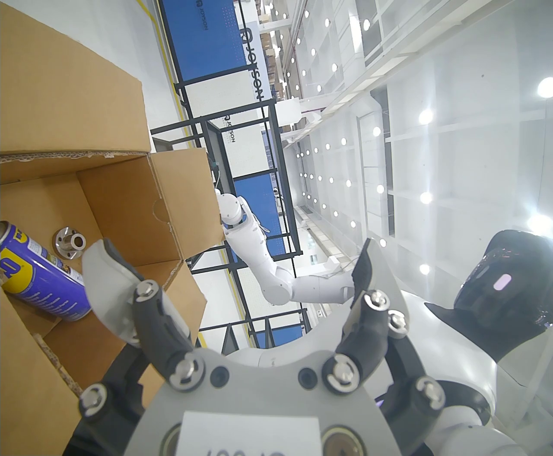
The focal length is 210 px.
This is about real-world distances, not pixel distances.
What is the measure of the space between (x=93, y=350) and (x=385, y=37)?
258.18 inches

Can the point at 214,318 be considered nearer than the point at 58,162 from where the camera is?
No

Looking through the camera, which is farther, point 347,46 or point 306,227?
point 306,227

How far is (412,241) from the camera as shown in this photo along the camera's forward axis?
17.001 ft

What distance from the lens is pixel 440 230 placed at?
4.49m

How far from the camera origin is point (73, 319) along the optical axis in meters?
0.29

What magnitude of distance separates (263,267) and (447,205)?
5368mm

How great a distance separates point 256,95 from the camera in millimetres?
2798

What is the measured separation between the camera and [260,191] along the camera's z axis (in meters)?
3.15

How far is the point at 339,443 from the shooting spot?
48 mm

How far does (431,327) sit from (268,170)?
9.409 feet

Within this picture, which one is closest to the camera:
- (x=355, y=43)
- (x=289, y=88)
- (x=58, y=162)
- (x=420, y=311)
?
(x=58, y=162)

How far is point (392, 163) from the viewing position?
5.36 m

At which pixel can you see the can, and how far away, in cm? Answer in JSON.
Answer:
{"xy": [39, 277], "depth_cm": 23.2}

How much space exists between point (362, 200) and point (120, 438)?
7.01 meters

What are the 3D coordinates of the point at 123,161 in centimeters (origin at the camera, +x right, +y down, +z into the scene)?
(-26.3, -13.1, 37.8)

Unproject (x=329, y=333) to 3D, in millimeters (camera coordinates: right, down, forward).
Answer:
(151, 236, 475)

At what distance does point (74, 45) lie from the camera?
19.5cm
